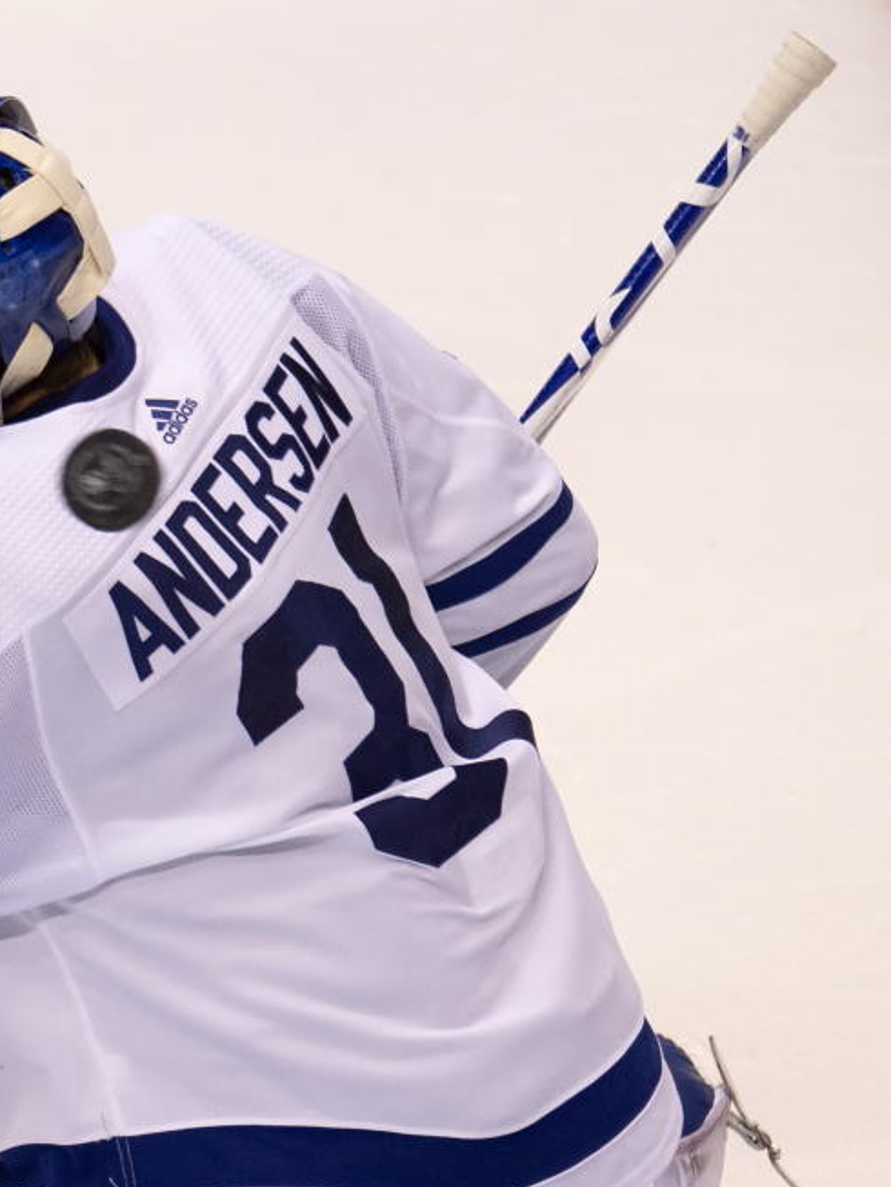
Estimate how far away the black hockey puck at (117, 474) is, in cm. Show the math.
Endpoints: (110, 428), (110, 533)
True span ≈ 7.9 cm
Span in the image = 533 − 428 = 105 px
Focal length ≈ 13850 px
Distance = focal length × true span ÷ span in the image = 13850 × 7.9 ÷ 105 = 1042.0 cm
